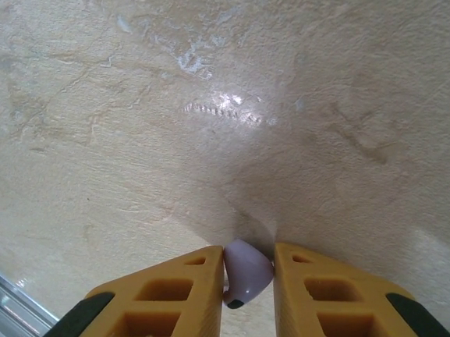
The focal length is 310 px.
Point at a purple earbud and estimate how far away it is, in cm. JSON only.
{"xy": [248, 272], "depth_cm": 8.4}
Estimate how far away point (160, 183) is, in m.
0.096
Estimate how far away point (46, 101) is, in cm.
10.0
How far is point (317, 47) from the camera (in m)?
0.063
